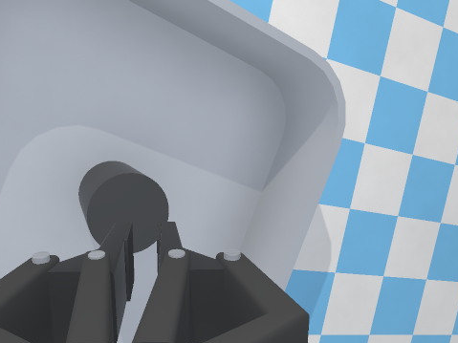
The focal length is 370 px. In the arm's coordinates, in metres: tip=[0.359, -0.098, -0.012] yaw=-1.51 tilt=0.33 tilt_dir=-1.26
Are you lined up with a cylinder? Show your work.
Cylinder: pixel (122, 203)
Going straight down, the gripper lands at: (124, 220)
Error right in the image: about 0.000 m
Error up in the image: about 0.009 m
Image right, in the arm's axes = (cos(yaw), sin(yaw)) = (cos(-1.51), sin(-1.51)) = (0.061, -0.998)
Image up, in the arm's axes = (-sin(yaw), cos(yaw)) = (0.998, 0.061)
Move = error right * image right + error up * image up = 0.000 * (0.061, -0.998) + 0.009 * (0.998, 0.061) = (0.009, 0.001) m
New position = tip + move = (0.359, -0.098) + (0.009, 0.001) = (0.368, -0.097) m
Length of the move = sqrt(0.009^2 + 0.001^2) = 0.009 m
Lined up (within 0.02 m)? 0.009 < 0.02, so yes
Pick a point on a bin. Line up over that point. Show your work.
Bin: pixel (62, 99)
Going straight down, the gripper lands at: (124, 220)
Error right in the image: about -0.023 m
Error up in the image: about 0.059 m
Image right, in the arm's axes = (cos(yaw), sin(yaw)) = (cos(-1.51), sin(-1.51)) = (0.061, -0.998)
Image up, in the arm's axes = (-sin(yaw), cos(yaw)) = (0.998, 0.061)
Move = error right * image right + error up * image up = -0.023 * (0.061, -0.998) + 0.059 * (0.998, 0.061) = (0.057, 0.027) m
New position = tip + move = (0.359, -0.098) + (0.057, 0.027) = (0.416, -0.071) m
Length of the move = sqrt(0.057^2 + 0.027^2) = 0.063 m
Lined up before the move (within 0.02 m)? 0.063 >= 0.02, so no
